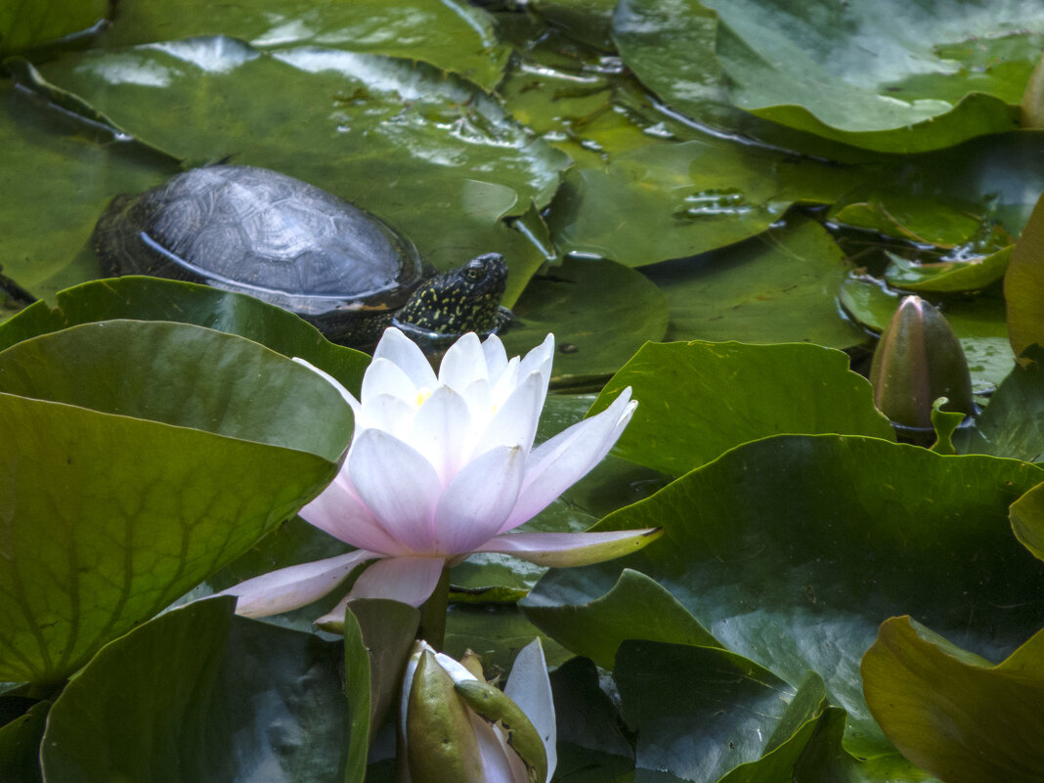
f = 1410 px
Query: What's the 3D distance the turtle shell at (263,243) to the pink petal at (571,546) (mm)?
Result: Around 364 millimeters.
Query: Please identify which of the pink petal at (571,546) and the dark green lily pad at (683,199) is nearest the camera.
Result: Looks like the pink petal.
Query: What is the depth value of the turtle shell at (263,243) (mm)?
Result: The turtle shell at (263,243) sits about 686 millimeters away.
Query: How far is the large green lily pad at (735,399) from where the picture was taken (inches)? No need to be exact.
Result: Estimated at 17 inches.
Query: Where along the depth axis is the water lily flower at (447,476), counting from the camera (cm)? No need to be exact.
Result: Maybe 36 centimeters.
